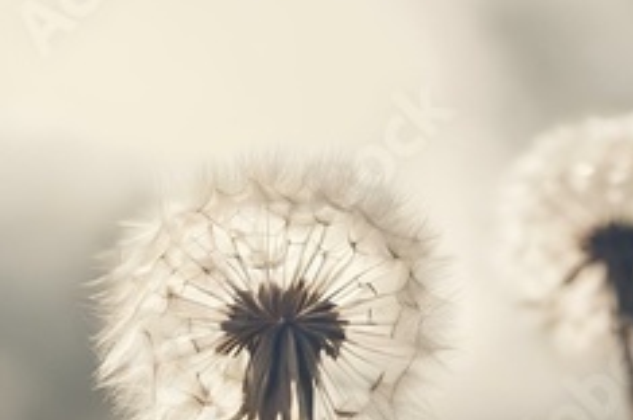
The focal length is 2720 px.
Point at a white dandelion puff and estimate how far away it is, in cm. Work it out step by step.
Location: (270, 316)
Edges: (101, 380), (435, 254)
Size in the image = sqrt((435 - 101)^2 + (380 - 254)^2) = 357 px
Physical size ≈ 4.8 cm
Distance = focal length * physical size / size in the image = 2720 * 4.8 / 357 = 36.6 cm
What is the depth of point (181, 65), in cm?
39.7
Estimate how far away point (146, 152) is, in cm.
39.3
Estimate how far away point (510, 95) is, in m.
0.41
